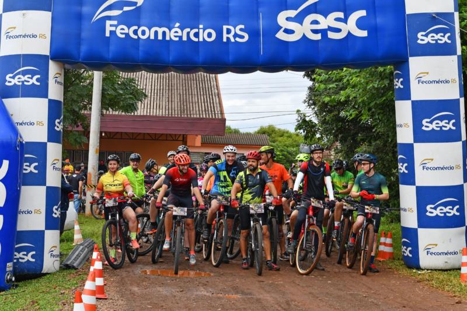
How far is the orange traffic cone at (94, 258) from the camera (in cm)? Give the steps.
Edge pixels: (97, 244), (91, 270)
Real size: about 34.0 cm
Size in the image = sqrt((97 - 91)^2 + (270 - 244)^2) = 27 px
Focal length: about 600 px
Depth = focal length * real size / size in the image = 600 * 34.0 / 27 = 755.6 cm
